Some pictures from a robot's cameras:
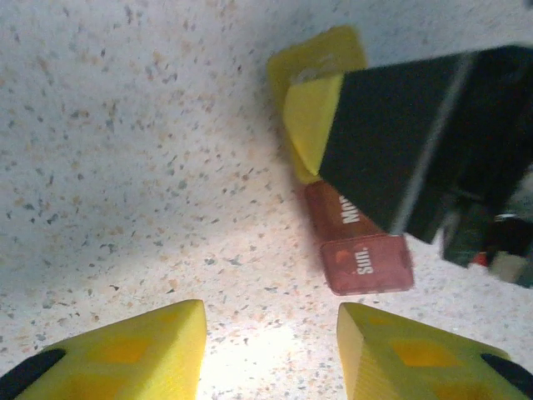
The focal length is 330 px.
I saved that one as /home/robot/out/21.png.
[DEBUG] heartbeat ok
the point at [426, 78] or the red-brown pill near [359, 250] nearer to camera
The point at [426, 78].
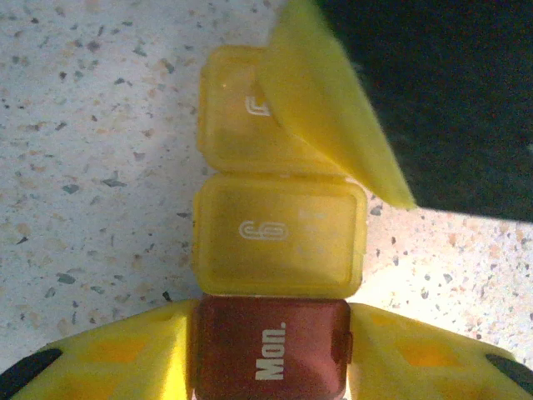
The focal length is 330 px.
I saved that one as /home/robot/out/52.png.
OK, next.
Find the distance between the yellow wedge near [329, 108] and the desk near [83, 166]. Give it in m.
0.077 metres.
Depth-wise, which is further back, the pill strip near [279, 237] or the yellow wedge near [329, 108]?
The pill strip.
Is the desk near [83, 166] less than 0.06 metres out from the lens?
No.
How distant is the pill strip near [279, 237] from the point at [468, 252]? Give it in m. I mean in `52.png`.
0.076 metres.
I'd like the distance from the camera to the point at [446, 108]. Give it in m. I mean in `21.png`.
0.092 metres.
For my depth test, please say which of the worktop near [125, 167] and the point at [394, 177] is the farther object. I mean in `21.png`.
The worktop near [125, 167].
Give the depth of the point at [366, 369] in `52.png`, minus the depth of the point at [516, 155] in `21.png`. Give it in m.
-0.020 metres.
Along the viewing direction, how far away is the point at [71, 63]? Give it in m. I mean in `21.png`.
0.118 metres.
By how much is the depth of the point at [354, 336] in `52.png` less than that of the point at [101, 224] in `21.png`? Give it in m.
0.043 metres.
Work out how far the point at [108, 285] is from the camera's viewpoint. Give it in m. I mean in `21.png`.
0.123 metres.
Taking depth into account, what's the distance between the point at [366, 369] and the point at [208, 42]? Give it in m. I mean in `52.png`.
0.095 metres.
